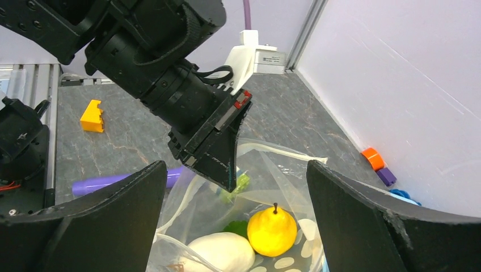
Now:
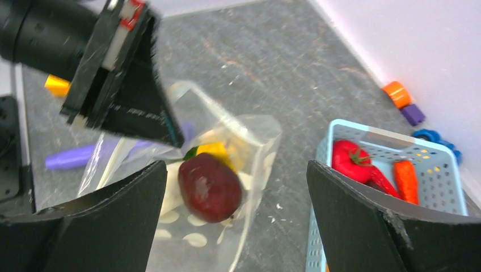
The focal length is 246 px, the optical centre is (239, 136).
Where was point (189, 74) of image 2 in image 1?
hidden
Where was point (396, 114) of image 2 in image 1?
[373, 175]
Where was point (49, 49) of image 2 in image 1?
moved
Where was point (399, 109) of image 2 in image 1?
[375, 170]
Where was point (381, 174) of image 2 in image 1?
hidden
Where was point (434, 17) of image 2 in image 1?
[397, 102]
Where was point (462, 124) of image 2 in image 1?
[425, 186]
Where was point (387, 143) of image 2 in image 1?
hidden
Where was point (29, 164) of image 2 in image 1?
[53, 187]
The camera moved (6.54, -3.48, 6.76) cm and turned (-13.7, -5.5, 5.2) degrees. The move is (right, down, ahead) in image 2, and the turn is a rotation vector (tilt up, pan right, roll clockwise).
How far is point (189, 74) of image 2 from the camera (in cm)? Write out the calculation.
Match in image 1: hidden, so can't triangulate
Estimated depth: about 51.7 cm
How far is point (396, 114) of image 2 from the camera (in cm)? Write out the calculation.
Match in image 1: (373, 175)
Lens distortion: small
With the camera's turn undone = (373, 175) rotated by (13.7, 5.5, -5.2) degrees = (405, 102)
Parallax in y = 102 - 114 = -12 px
Pixels from centre = 102 - 136 = -34 px
Depth = (focal length * move down - pixels from centre * move ahead) / parallax = (246 * (-3.48) - (-34) * 6.76) / (-12) = (-856.08 - (-229.84)) / (-12) = -626.24 / (-12) = 52.2 cm
